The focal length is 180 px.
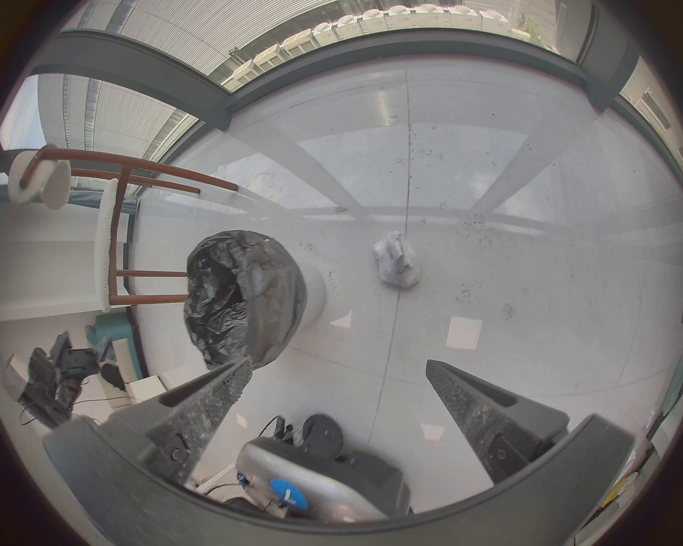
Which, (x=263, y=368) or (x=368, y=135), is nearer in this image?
(x=368, y=135)

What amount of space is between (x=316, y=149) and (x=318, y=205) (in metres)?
0.177

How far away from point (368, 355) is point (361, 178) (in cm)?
42.9

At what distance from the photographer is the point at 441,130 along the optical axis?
0.330m

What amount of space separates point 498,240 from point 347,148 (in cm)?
42.3

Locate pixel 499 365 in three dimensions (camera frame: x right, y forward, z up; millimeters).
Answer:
(354, 302, -204)

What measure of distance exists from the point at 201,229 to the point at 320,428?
36.33 inches

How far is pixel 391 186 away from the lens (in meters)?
0.388

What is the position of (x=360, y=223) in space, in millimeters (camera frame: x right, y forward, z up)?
(46, 423, 119)

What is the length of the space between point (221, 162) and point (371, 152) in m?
0.688

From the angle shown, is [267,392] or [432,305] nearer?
[432,305]

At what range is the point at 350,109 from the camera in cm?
41.4

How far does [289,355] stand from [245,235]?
16.12 inches

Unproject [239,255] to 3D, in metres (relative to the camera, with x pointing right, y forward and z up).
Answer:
(-0.143, 0.241, 0.027)

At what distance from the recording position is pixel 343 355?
0.454 metres

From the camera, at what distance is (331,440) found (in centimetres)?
39.4

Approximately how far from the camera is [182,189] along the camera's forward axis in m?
0.644

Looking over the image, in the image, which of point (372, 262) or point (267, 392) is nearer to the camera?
point (372, 262)

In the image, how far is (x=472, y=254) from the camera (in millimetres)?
329

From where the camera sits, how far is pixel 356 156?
0.417m

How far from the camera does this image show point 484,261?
319 mm
